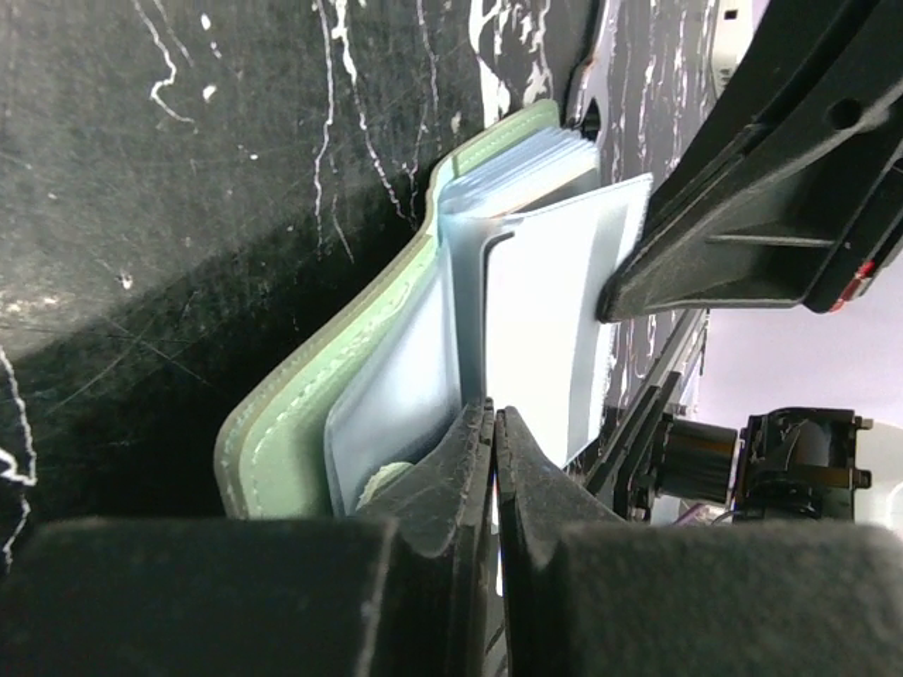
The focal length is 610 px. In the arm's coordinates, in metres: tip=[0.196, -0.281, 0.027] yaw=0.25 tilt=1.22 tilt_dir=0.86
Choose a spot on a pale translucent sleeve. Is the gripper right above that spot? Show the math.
Pale translucent sleeve: at (545, 323)
Where the gripper would land: (429, 404)
Offset right in the picture ≈ 0.017 m
Offset up in the picture ≈ 0.021 m
Picture right, in the arm's axes = (cos(yaw), sin(yaw)) = (cos(0.25), sin(0.25)) = (0.969, 0.247)
Picture up, in the arm's axes = (-sin(yaw), cos(yaw)) = (-0.247, 0.969)
Move = offset right × picture right + offset up × picture up = 0.017 × (0.969, 0.247) + 0.021 × (-0.247, 0.969) = (0.011, 0.025) m
Goal = tip + move = (0.196, -0.281) + (0.011, 0.025) = (0.207, -0.256) m
Distance to move = √(0.011² + 0.025²) = 0.027 m
Lined up (within 0.02 m)? 0.027 ≥ 0.02, so no
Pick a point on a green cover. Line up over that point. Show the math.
Green cover: at (270, 452)
Where the gripper would land: (429, 404)
Offset right in the picture ≈ -0.064 m
Offset up in the picture ≈ 0.019 m (measured parallel to the ground, though from here the point appears below the landing spot)
Picture right, in the arm's axes = (cos(yaw), sin(yaw)) = (cos(0.25), sin(0.25)) = (0.969, 0.247)
Picture up, in the arm's axes = (-sin(yaw), cos(yaw)) = (-0.247, 0.969)
Move = offset right × picture right + offset up × picture up = -0.064 × (0.969, 0.247) + 0.019 × (-0.247, 0.969) = (-0.067, 0.003) m
Goal = tip + move = (0.196, -0.281) + (-0.067, 0.003) = (0.129, -0.278) m
Distance to move = √((-0.067)² + 0.003²) = 0.067 m
Lined up to begin with (within 0.02 m)? 0.067 ≥ 0.02, so no
